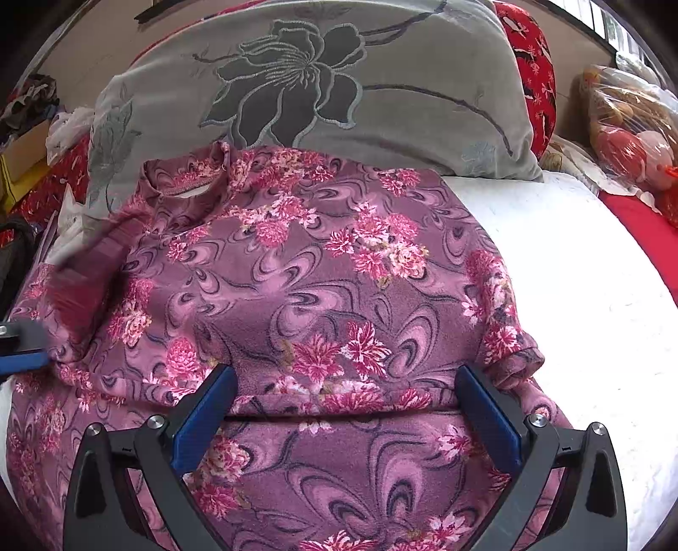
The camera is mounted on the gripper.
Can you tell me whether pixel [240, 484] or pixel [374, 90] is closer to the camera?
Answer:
pixel [240, 484]
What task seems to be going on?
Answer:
Folding a garment
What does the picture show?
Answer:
A gripper's blue-padded jaws are over a purple floral garment laid on a white surface, with a grey flower-patterned pillow behind it and other items around the edges.
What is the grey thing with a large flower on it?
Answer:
A pillow or cushion
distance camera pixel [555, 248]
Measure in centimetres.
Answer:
16.2
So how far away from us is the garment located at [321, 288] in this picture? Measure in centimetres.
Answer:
13.7
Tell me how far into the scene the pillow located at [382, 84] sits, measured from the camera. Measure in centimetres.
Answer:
19.2
